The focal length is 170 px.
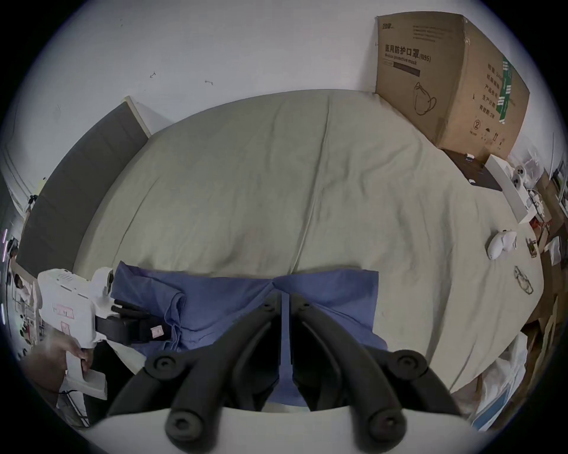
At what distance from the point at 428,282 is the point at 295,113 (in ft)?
1.970

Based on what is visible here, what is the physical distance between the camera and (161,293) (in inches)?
8.67

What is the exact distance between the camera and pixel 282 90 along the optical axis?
716 millimetres

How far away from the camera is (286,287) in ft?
0.682

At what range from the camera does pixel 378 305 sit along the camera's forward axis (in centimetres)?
18.3

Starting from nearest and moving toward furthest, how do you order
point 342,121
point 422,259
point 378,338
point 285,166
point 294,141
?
point 378,338, point 422,259, point 285,166, point 294,141, point 342,121

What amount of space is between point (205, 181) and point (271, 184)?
169 millimetres

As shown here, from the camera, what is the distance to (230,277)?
0.757 feet

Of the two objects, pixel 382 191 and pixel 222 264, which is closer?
pixel 222 264

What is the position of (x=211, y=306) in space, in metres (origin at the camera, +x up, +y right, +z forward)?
(-0.112, -0.104, 0.208)

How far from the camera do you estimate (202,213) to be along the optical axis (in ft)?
1.015

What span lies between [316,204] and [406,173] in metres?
0.228

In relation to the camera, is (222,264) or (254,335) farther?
(222,264)

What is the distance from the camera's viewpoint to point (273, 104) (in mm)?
592

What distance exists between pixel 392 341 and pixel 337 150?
1.255 feet

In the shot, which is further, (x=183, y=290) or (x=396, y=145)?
(x=396, y=145)

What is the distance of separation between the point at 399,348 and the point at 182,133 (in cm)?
97.9

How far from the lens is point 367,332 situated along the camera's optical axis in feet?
0.539

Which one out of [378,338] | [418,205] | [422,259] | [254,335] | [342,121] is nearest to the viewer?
[254,335]

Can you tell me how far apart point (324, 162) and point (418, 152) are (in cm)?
28.6

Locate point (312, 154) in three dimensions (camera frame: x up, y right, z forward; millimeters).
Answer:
(164, 65, 353)

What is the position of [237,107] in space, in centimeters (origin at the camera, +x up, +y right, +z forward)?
(58.5, -22.8, 66.2)

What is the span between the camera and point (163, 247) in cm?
28.2
